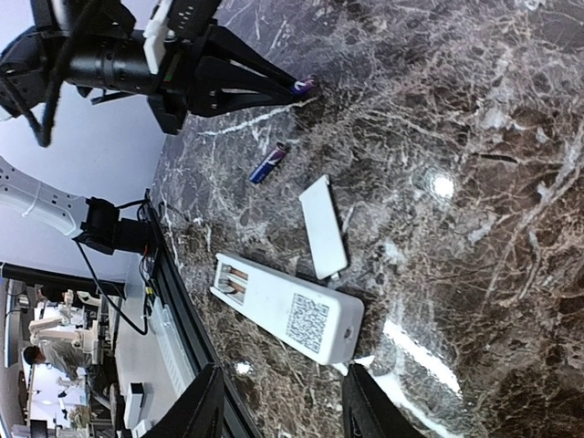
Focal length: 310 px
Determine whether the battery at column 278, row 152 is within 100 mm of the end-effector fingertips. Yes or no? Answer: no
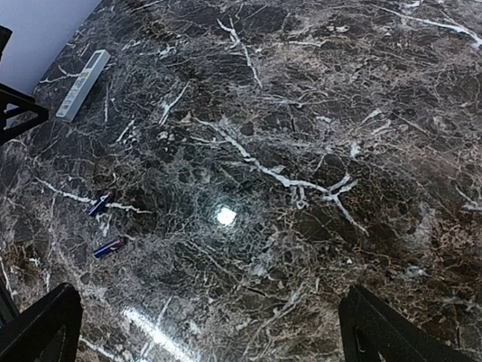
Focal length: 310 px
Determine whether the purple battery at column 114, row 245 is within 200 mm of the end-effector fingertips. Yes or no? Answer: no
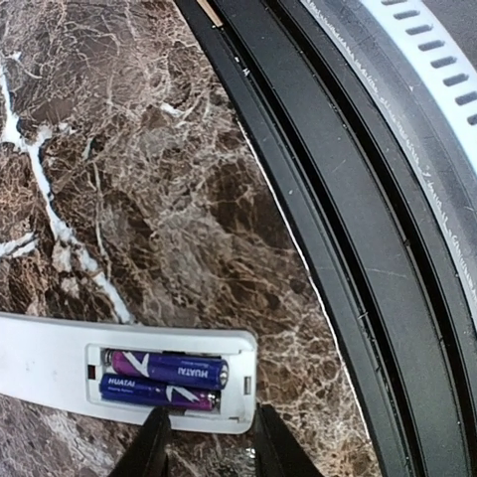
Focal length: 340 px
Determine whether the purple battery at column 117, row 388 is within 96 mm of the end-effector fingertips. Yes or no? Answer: yes
